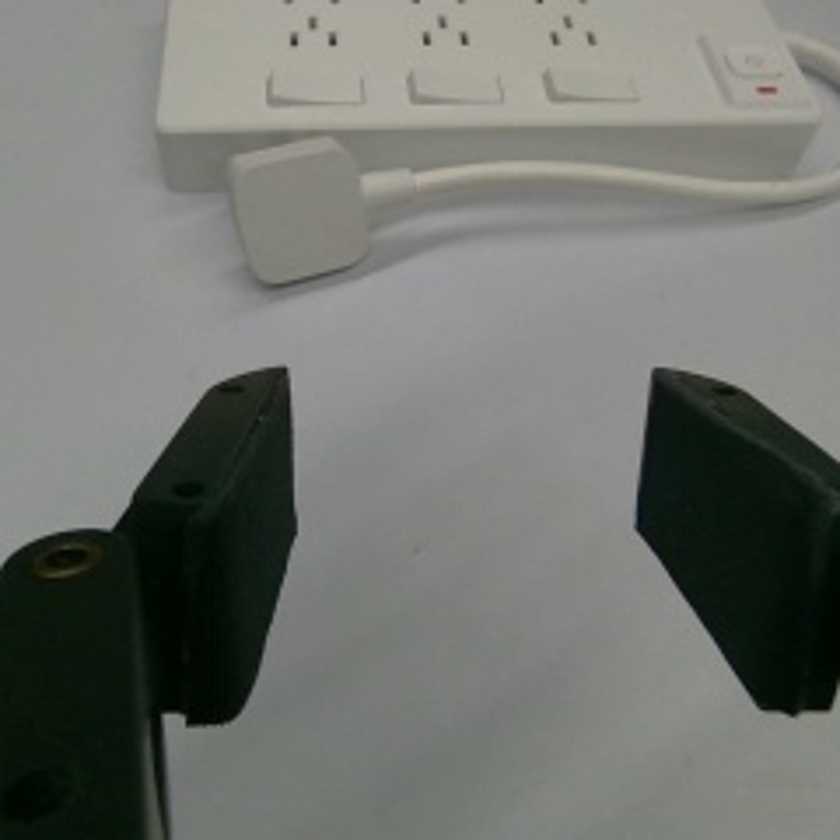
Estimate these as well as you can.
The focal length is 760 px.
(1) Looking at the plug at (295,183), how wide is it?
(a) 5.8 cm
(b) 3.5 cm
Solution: b
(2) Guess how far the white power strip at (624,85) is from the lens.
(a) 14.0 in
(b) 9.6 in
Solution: b
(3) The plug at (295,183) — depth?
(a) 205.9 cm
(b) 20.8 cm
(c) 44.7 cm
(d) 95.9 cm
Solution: b
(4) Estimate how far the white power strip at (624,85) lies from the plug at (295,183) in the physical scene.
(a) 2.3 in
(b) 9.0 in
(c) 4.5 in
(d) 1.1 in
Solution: c
